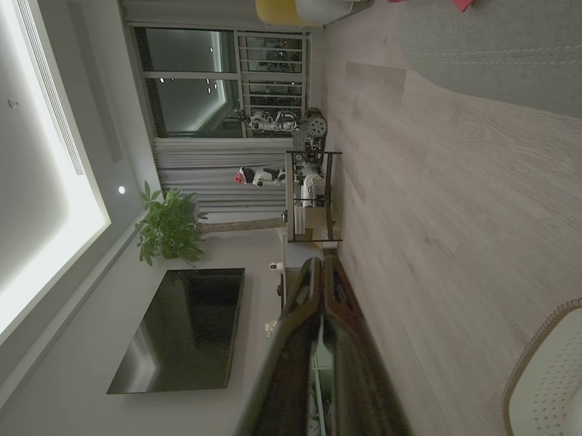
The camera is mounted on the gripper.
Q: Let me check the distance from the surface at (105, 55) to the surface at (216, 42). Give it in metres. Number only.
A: 1.26
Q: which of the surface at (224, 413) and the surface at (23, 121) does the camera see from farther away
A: surface at (23, 121)
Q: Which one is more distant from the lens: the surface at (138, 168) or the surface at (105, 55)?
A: surface at (138, 168)
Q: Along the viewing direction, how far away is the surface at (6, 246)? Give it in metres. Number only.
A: 2.64
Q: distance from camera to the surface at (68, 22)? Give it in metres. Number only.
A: 3.32
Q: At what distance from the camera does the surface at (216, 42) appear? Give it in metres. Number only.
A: 3.78
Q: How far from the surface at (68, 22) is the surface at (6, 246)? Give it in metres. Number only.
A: 2.40
